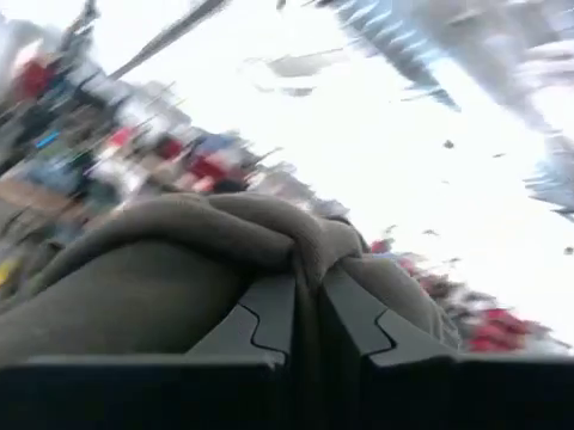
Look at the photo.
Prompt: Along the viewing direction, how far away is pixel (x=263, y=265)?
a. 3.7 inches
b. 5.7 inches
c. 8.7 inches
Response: a. 3.7 inches

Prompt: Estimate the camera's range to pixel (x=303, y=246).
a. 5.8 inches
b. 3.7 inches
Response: b. 3.7 inches

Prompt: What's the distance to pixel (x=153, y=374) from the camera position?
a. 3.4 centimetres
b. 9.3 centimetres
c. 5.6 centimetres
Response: a. 3.4 centimetres

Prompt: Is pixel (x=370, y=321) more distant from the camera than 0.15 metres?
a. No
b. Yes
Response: a. No

